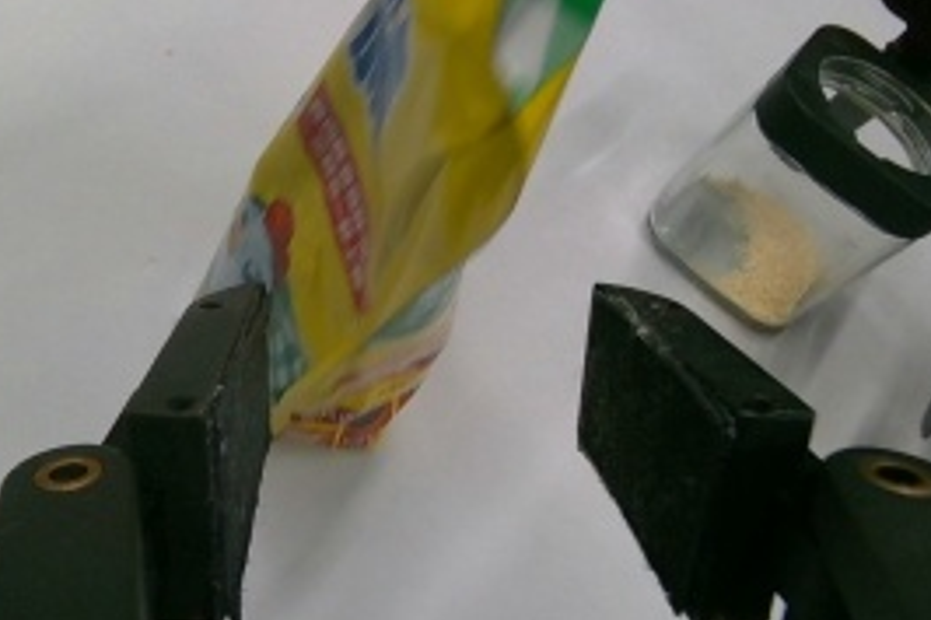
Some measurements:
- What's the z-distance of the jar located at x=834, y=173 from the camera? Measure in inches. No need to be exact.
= 10
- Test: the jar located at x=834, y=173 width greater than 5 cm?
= yes
